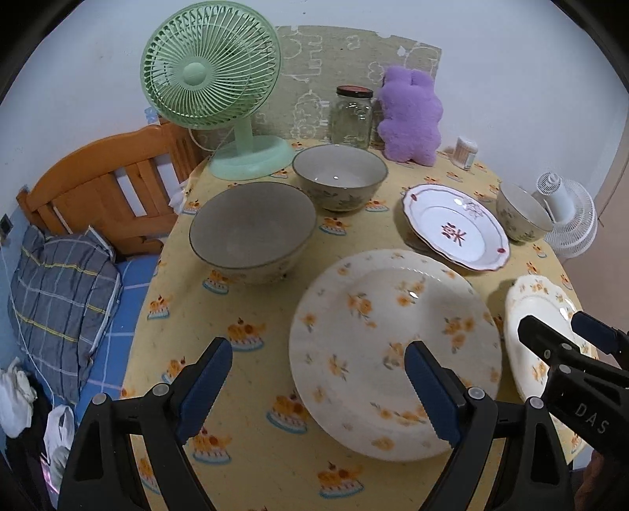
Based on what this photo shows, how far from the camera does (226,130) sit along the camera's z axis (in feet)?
1.499

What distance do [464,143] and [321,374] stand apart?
0.553m

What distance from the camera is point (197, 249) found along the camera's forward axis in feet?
0.643

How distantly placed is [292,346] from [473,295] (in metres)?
0.192

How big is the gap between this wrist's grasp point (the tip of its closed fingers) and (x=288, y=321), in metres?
0.107

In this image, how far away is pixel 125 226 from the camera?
0.609 m

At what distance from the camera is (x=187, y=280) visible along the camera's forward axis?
10.08 inches

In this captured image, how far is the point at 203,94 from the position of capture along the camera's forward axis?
22.4cm

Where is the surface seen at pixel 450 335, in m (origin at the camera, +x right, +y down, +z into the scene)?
(0.135, 0.062, 0.213)

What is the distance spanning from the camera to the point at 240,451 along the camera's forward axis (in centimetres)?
15.7

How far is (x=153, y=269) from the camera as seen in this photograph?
2.013ft

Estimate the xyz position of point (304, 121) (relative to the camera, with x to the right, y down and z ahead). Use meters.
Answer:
(-0.027, -0.343, 0.462)

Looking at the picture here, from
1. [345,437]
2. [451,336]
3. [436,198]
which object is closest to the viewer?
[345,437]

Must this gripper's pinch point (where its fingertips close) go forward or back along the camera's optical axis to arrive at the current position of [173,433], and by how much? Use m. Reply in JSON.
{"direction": "back", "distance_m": 0.081}

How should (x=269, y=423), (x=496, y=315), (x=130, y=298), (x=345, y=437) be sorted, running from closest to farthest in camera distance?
(x=345, y=437), (x=269, y=423), (x=496, y=315), (x=130, y=298)

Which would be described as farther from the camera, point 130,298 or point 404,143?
point 130,298

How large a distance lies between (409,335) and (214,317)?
0.198m

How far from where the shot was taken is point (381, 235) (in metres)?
0.308

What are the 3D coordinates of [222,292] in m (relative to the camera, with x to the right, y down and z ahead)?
(-0.103, 0.020, 0.249)

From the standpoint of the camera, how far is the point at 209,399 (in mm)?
79

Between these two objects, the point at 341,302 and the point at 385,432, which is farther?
the point at 341,302

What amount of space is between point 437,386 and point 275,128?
563mm

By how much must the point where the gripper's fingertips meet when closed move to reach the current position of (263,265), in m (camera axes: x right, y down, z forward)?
(-0.041, -0.042, 0.054)

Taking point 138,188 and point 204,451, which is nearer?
point 204,451

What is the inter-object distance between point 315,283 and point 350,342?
0.207 ft

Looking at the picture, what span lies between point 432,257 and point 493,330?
128 millimetres

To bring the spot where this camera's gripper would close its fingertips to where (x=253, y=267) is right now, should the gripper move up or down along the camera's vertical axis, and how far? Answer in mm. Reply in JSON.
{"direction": "up", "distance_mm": 40}
